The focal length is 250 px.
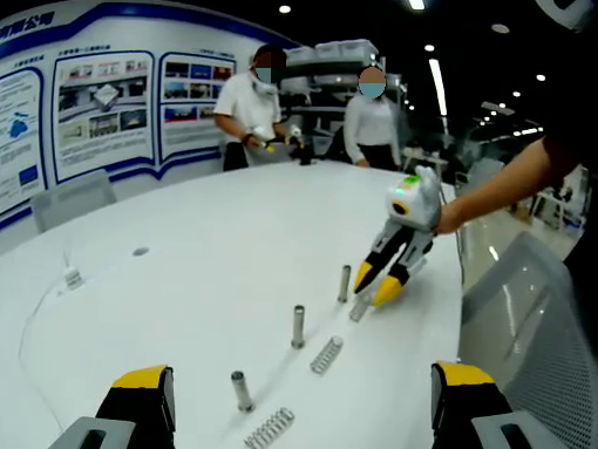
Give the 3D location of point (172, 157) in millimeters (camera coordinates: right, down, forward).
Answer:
(-1210, -676, 2134)

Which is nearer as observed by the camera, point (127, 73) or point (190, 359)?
point (190, 359)

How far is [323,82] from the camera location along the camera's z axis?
3.292 metres

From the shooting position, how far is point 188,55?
184.3 cm

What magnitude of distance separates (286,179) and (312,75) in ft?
7.889

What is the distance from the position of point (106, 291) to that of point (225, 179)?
0.864 metres

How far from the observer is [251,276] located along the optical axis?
404mm

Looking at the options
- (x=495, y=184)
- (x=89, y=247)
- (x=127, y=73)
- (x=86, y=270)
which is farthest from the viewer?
(x=127, y=73)

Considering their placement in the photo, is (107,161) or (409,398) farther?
(107,161)

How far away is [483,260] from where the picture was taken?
6.141 ft

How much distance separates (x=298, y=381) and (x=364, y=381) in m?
0.071

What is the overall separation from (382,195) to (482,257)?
178.3 centimetres

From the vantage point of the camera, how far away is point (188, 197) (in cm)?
85.3

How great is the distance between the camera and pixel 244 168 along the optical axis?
5.211ft

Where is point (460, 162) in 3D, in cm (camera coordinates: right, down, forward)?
(338.5, -141.2, 435.8)

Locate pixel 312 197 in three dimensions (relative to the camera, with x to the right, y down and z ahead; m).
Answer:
(0.047, -0.094, 0.863)

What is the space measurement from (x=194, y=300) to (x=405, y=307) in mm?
318

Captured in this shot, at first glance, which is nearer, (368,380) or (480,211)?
(368,380)

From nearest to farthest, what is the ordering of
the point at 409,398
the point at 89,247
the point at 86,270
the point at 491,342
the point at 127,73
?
1. the point at 409,398
2. the point at 491,342
3. the point at 86,270
4. the point at 89,247
5. the point at 127,73

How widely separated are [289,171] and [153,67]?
5.595 ft

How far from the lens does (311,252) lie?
486mm

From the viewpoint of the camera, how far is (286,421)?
0.174m

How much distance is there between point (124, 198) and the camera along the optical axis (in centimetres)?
182.0
